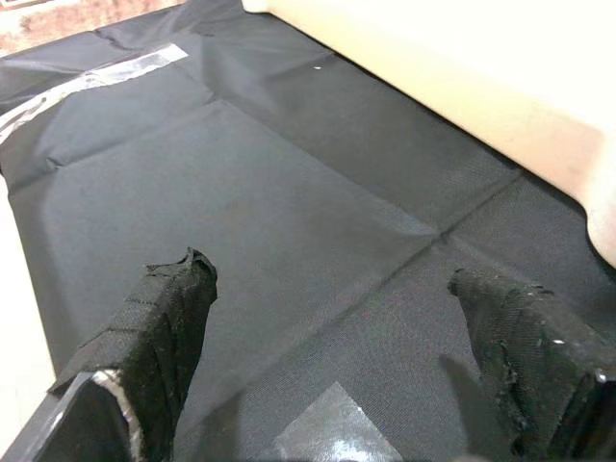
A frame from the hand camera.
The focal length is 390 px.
Query: How much distance separates the camera from point 135,212, in centimeters? Tell me briefly.
Result: Close to 25.4 cm.
Query: What depth would a depth sensor at the camera report for point 441,269, in centimeters? Tell me briefly.
Result: Estimated at 20.0 cm.
Query: Depth of point 524,170 from the viewer, in centimeters? Tell me briefly.
Result: I'd say 24.4 cm.
Query: Tell me whether point 140,432 is closer to the camera than point 423,266.
Result: yes
Query: Now find how far point 334,371 is from point 135,212. Report lengths in centimeters. Tell me briefly.
Result: About 16.7 cm.
Query: Determine whether point 99,296 is located at a distance greater than 33 cm from the camera.
Result: no
Query: What distance is point 334,371 from the camera at, in centimeters? Tell me briefly.
Result: It's about 17.0 cm away.
Query: Can you measure point 140,432 to point 441,269, in centimeters? Tell me briefly.
Result: Approximately 16.6 cm.
